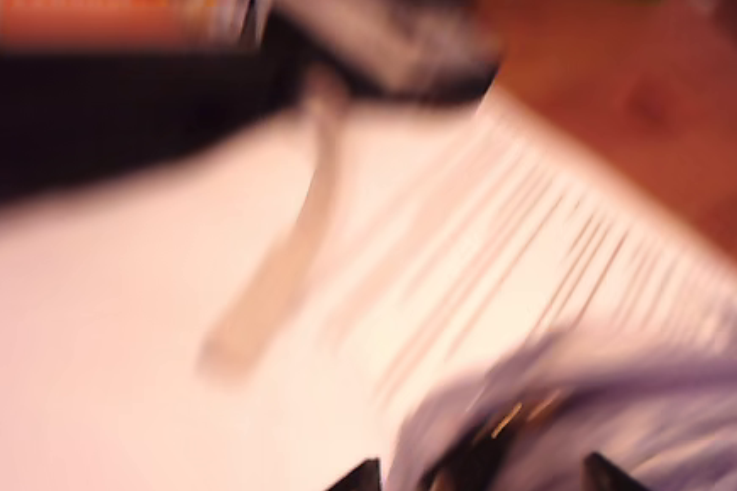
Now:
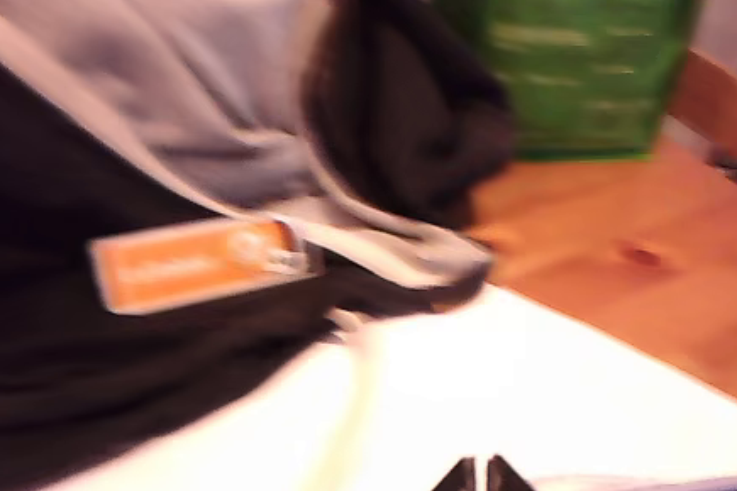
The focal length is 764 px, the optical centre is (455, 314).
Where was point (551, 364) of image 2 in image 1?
[558, 193]
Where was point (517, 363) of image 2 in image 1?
[520, 183]
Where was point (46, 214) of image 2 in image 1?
out of view
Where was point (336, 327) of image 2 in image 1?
[302, 98]
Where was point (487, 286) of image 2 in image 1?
[486, 90]
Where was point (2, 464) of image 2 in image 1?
out of view
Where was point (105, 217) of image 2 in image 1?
out of view
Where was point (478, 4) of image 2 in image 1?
out of view
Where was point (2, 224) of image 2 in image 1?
out of view
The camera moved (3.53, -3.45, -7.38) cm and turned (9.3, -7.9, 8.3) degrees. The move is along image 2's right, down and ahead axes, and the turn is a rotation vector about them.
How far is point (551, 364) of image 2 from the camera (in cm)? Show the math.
Same point in image 1: (558, 193)
Lens distortion: small
With the camera's turn undone = (558, 193) rotated by (-9.3, 7.9, -8.3) degrees = (656, 295)
Parallax in x = 656 - 551 = 105 px
Pixels from centre = 656 - 455 = 201 px
Depth = (focal length * move right - pixels from centre * move ahead) / parallax = (764 * 3.53 - 201 * (-7.38)) / 105 = (2696.92 - (-1483.38)) / 105 = 4180.3 / 105 = 39.8 cm
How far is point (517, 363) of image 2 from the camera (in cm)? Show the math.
Same point in image 1: (520, 183)
Lens distortion: small
With the camera's turn undone = (520, 183) rotated by (-9.3, 7.9, -8.3) degrees = (615, 291)
Parallax in x = 615 - 517 = 98 px
Pixels from centre = 615 - 455 = 160 px
Depth = (focal length * move right - pixels from centre * move ahead) / parallax = (764 * 3.53 - 160 * (-7.38)) / 98 = (2696.92 - (-1180.8)) / 98 = 3877.72 / 98 = 39.6 cm
